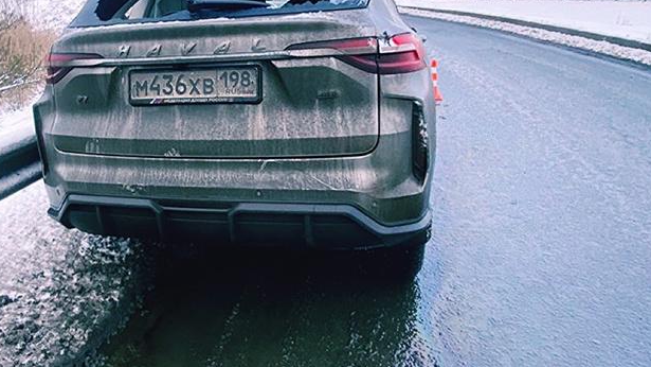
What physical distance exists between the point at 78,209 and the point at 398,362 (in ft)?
5.38

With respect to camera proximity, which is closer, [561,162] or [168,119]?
[168,119]

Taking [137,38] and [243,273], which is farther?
[243,273]

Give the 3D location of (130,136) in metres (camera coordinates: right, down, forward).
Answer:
(-0.88, -0.21, 3.10)

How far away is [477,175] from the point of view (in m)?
6.17

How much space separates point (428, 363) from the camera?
307 centimetres

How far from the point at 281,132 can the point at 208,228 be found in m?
0.55

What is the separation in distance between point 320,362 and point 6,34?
12.7m

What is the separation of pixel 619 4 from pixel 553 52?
3612 centimetres

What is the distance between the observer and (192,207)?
3.04 m

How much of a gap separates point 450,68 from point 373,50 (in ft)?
35.4

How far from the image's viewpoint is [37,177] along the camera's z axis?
410 centimetres

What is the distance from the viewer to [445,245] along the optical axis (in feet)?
15.0

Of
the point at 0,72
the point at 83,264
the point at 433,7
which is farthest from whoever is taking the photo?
the point at 433,7

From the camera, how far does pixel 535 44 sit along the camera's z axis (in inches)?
769

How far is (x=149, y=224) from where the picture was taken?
3.15m

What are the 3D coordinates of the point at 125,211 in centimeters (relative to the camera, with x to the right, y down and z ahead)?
(-93, 13, 314)

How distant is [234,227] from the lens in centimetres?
304

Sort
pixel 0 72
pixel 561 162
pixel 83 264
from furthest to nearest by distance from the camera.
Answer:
pixel 0 72, pixel 561 162, pixel 83 264

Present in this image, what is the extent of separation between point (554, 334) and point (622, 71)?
11.7 metres

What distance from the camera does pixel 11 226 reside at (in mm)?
4423

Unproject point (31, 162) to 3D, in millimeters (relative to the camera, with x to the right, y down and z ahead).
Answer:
(-1812, -135, 4130)
